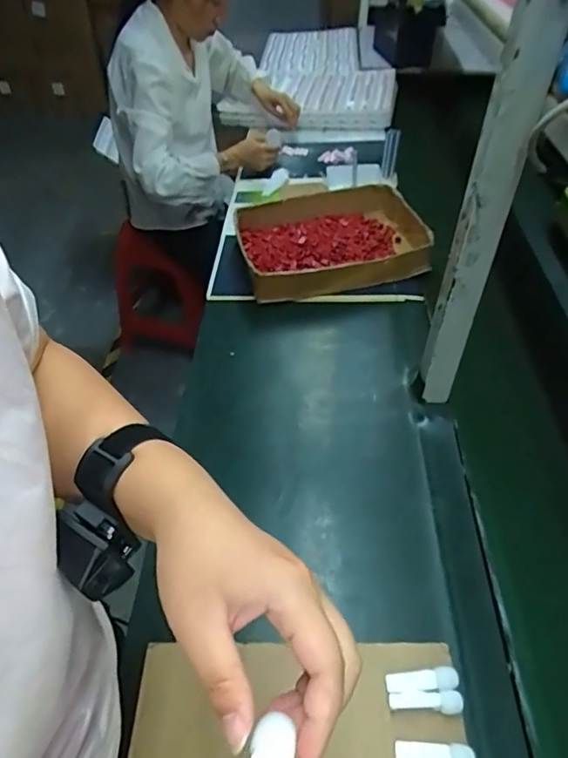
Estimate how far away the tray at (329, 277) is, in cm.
108.5
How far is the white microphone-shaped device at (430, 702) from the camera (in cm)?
47.4
